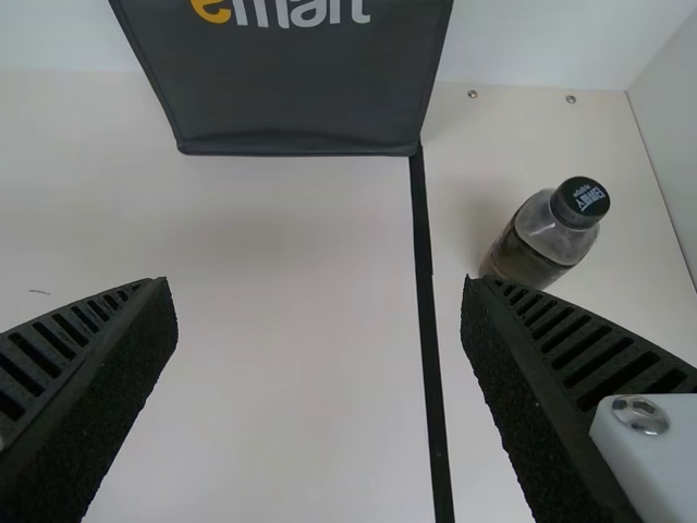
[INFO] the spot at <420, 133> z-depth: 56 cm.
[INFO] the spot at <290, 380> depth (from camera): 42 cm.
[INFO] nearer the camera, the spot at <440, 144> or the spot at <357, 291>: The spot at <357, 291>.
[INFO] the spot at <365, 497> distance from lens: 38 cm.
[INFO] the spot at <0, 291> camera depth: 44 cm.
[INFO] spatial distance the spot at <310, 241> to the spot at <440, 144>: 22 cm.
